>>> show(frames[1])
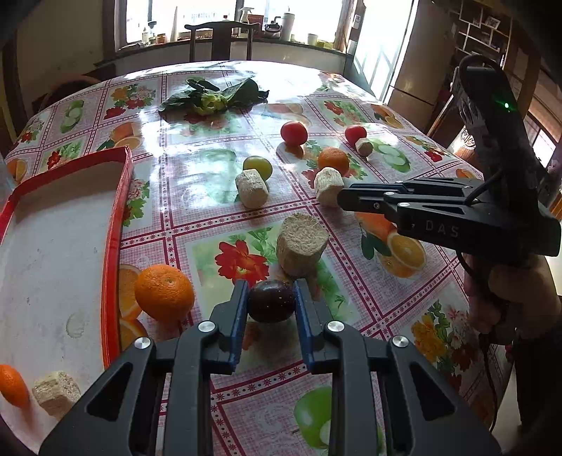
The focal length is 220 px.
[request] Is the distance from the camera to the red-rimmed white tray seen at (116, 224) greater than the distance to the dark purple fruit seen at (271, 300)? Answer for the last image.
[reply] Yes.
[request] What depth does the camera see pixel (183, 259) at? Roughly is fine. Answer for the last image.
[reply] Estimated at 15 cm.
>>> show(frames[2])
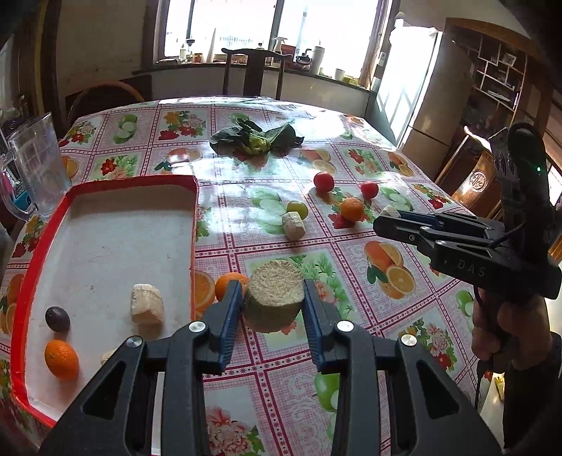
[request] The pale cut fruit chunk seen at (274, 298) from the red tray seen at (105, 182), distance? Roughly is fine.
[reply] My estimate is 28 cm.
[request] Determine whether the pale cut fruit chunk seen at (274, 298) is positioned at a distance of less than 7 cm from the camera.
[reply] No.
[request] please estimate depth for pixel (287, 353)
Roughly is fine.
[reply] It's roughly 16 cm from the lens.
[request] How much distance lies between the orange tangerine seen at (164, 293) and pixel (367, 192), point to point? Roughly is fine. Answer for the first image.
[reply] Roughly 15 cm.
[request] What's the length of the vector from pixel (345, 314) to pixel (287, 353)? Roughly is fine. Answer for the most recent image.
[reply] My estimate is 7 cm.
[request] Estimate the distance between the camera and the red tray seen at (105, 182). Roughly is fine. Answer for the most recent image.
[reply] 23 cm.
